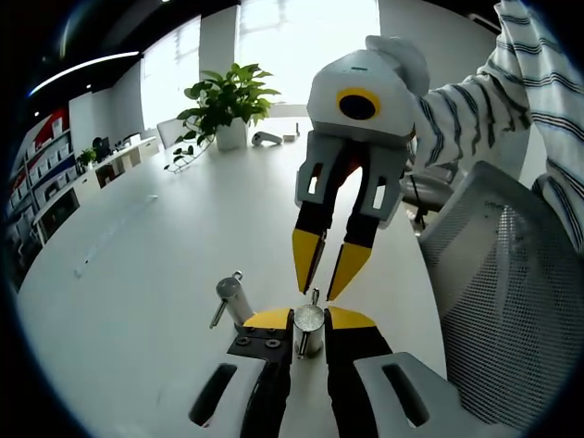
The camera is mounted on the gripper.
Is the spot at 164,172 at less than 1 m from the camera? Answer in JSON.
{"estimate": true}
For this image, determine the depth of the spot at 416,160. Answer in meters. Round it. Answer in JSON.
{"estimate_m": 0.18}
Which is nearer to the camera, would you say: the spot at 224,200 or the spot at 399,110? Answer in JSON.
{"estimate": "spot at 399,110"}
